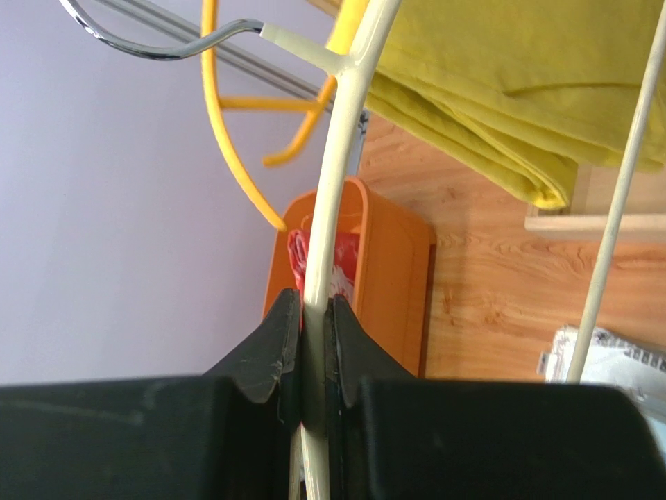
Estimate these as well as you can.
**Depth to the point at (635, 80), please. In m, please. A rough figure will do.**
About 0.33 m from the camera.

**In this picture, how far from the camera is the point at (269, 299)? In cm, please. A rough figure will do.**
The camera is 84 cm from the point at (269, 299).

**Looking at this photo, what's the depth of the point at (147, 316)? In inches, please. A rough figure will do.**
Close to 32 in.

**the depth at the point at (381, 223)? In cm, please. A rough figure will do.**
It's roughly 66 cm from the lens.

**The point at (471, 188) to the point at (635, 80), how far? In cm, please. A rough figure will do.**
approx 39 cm

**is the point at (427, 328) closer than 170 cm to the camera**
Yes.

